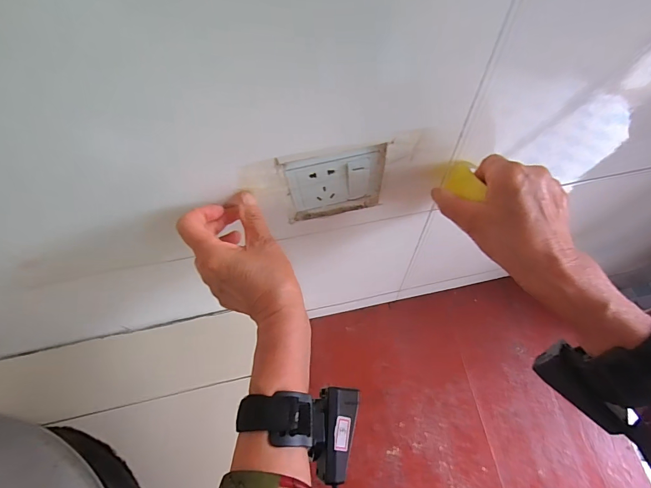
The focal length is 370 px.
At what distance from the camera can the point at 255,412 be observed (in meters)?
0.256

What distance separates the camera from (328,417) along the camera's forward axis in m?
0.282

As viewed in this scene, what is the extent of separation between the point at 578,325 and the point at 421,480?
51.5 cm

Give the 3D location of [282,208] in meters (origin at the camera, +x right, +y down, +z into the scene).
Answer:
(-0.041, -0.035, 0.378)

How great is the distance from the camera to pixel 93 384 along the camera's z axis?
580 millimetres

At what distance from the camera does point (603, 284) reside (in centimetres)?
23.1

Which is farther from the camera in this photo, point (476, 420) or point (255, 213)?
point (476, 420)

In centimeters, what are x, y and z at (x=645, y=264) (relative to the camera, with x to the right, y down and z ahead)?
(117.2, 7.6, 123.8)

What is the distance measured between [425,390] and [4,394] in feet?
2.110

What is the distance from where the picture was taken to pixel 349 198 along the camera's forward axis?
0.388 meters

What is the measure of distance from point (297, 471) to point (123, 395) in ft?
1.542

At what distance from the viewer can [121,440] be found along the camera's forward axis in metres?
0.586

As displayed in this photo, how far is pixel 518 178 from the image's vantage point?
257 millimetres

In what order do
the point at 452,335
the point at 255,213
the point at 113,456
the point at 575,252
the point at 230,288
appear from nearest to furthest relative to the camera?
the point at 575,252 → the point at 230,288 → the point at 255,213 → the point at 113,456 → the point at 452,335

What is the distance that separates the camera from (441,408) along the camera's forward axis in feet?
2.150

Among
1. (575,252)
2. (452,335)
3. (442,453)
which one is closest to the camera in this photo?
(575,252)

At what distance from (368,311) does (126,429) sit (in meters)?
0.454

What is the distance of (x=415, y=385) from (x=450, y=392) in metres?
0.068

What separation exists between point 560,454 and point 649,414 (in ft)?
1.726

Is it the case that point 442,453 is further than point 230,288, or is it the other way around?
point 442,453

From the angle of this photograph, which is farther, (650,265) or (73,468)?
(650,265)

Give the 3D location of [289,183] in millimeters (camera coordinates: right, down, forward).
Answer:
(-31, -56, 348)

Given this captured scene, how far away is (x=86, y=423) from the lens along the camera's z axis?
564 millimetres
